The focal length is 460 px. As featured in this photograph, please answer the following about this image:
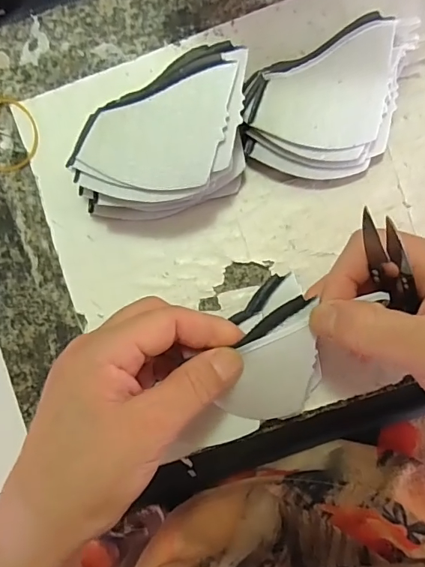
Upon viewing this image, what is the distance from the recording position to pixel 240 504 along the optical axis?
1.105 ft

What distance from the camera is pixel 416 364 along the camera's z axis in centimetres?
19.6

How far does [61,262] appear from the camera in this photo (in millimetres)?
297

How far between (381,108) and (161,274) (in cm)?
16.3

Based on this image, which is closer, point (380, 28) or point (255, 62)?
point (380, 28)

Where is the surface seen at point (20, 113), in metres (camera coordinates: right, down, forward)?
(-0.123, -0.108, 0.301)

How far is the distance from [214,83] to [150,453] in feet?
0.630

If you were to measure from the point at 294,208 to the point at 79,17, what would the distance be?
0.183m

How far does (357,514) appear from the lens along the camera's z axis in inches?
12.79

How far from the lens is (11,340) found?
296 millimetres

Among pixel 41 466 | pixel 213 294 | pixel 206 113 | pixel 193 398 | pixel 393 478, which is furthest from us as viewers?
pixel 393 478

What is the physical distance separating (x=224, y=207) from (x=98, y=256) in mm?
87

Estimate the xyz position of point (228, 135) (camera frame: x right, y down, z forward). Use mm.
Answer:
(9, -81, 257)

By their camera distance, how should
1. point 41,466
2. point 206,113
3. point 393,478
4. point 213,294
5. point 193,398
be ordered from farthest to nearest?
point 393,478, point 213,294, point 206,113, point 193,398, point 41,466

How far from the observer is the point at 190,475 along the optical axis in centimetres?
40.6

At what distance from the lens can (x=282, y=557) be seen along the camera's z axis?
295 millimetres

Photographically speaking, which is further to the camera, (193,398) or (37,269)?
(37,269)

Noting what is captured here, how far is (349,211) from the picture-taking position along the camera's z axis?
0.964 ft

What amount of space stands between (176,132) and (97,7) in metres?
0.120

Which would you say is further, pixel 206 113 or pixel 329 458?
pixel 329 458

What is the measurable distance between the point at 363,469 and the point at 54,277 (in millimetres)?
284

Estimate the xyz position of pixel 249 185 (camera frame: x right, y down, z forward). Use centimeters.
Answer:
(2.4, -6.2, 29.6)

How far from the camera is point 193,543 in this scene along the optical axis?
32.7 centimetres
